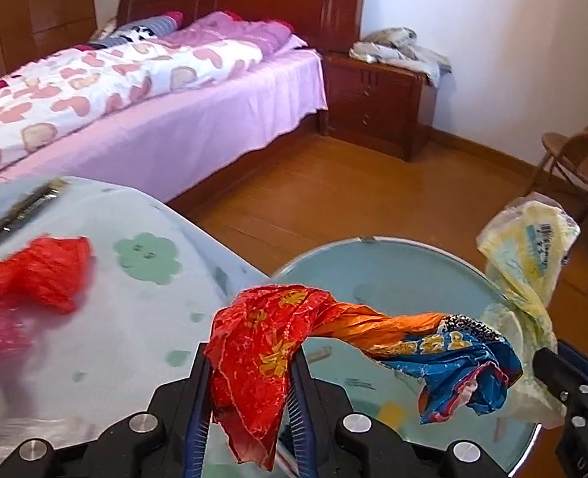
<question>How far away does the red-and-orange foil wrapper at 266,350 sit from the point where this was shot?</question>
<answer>104 mm</answer>
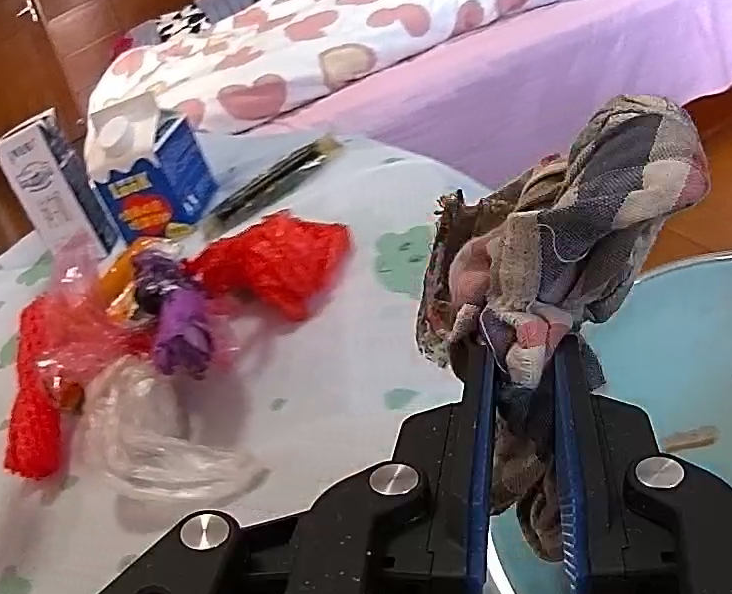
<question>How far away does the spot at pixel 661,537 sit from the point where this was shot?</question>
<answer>67 mm</answer>
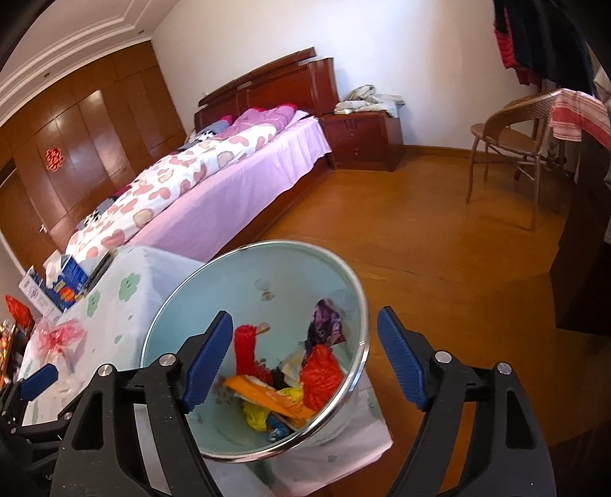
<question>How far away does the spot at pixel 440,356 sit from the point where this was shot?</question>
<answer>71 mm</answer>
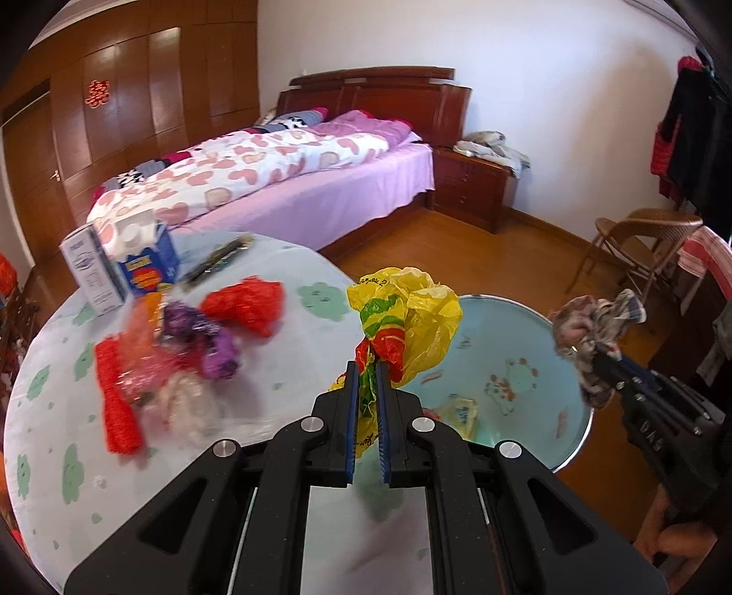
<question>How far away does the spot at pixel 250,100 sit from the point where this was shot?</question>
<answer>2748 mm</answer>
